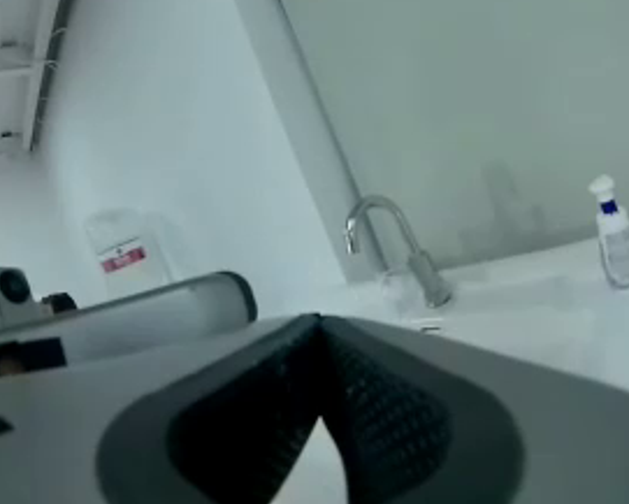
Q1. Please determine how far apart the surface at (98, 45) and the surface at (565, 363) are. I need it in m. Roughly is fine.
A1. approximately 2.1 m

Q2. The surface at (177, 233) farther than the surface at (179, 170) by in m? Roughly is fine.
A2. approximately 0.2 m

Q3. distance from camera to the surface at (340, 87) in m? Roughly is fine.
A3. approximately 0.8 m

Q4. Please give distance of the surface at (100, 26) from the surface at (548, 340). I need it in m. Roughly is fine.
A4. approximately 2.0 m

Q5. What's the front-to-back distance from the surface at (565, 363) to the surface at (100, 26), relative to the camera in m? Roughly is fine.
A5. approximately 0.9 m

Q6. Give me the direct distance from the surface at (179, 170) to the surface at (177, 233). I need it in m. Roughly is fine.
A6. approximately 0.3 m

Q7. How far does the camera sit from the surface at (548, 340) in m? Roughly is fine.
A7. approximately 0.5 m

